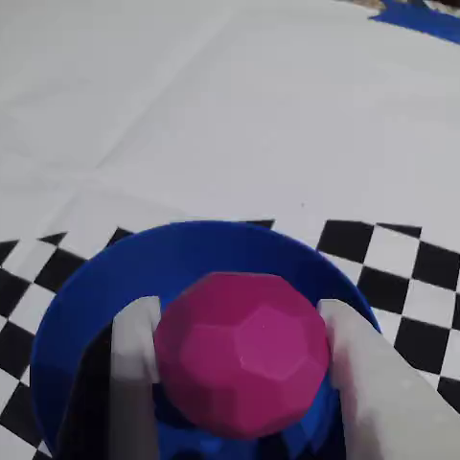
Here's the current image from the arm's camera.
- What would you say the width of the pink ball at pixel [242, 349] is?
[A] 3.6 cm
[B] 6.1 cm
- [A] 3.6 cm
